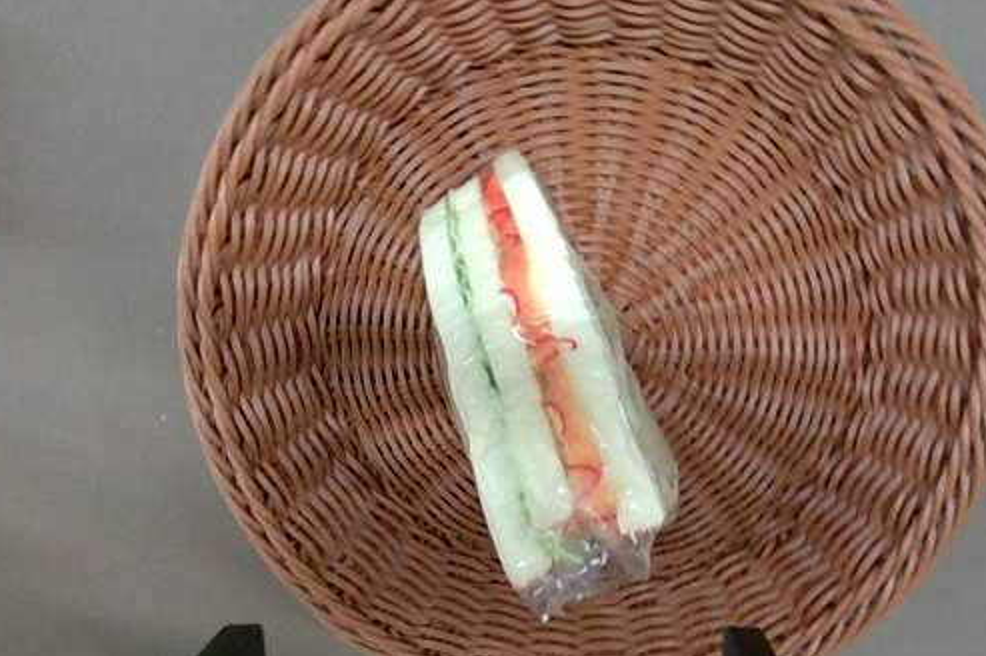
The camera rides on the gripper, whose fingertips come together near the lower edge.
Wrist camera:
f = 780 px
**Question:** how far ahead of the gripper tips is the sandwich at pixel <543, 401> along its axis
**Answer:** Close to 6.8 centimetres.

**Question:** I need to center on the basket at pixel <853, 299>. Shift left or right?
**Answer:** It's right for the basket at pixel <853, 299>.

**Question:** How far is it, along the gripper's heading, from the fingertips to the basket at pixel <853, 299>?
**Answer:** I'd say 15.1 centimetres.

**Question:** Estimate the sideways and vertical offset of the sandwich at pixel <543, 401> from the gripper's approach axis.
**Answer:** Move 0.8 centimetres to the right and 3.9 centimetres up.

